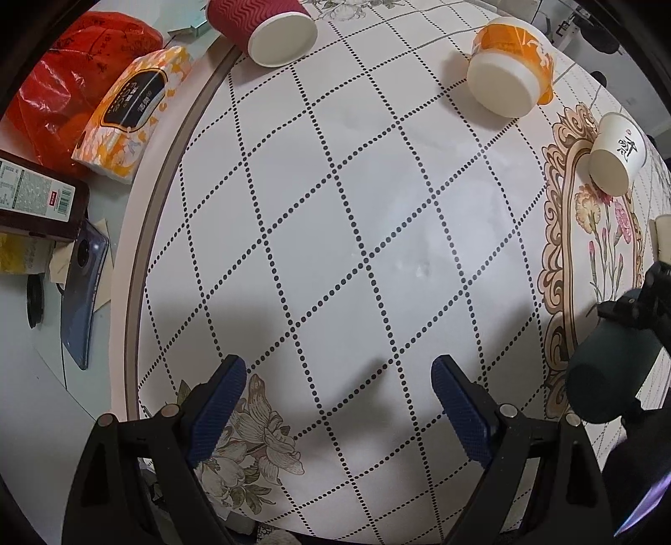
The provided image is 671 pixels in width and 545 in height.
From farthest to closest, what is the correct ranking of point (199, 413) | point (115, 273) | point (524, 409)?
point (115, 273)
point (524, 409)
point (199, 413)

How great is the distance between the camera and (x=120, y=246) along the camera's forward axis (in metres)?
0.16

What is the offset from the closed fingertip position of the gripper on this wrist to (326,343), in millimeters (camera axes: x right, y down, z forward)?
(-7, 1, 22)

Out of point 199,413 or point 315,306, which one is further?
point 315,306

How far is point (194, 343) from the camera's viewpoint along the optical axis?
0.16 m

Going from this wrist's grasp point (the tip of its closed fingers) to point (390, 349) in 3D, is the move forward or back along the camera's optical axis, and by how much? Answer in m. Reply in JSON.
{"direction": "forward", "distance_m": 0.020}

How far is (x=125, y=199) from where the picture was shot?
0.17m

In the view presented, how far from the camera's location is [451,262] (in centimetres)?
14.9

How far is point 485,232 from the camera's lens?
0.487 ft

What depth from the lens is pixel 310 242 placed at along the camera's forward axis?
0.15m

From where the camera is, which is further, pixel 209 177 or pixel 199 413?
pixel 209 177

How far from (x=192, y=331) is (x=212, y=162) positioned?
12.4cm

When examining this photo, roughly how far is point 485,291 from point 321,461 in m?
0.16

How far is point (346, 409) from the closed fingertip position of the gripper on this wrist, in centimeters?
4.9

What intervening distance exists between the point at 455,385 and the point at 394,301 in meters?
0.07

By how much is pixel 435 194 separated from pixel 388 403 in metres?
0.14

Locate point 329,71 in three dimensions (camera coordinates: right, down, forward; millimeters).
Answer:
(-7, -174, 157)

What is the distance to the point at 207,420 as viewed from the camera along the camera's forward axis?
0.226 feet

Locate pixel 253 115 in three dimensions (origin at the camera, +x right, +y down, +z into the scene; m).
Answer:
(-0.064, -0.130, 0.159)

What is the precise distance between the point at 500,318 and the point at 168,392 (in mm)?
251

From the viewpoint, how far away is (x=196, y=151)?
0.16 meters

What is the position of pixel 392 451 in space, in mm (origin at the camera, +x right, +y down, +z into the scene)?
(38, 115, 148)

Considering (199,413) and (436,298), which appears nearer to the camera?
(199,413)

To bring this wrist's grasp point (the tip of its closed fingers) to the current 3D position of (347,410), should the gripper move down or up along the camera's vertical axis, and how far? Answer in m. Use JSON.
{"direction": "down", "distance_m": 0.046}

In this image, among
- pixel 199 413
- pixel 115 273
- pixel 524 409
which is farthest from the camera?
pixel 115 273

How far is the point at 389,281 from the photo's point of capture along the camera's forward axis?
15.2 cm

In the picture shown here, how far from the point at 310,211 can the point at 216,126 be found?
0.11 metres
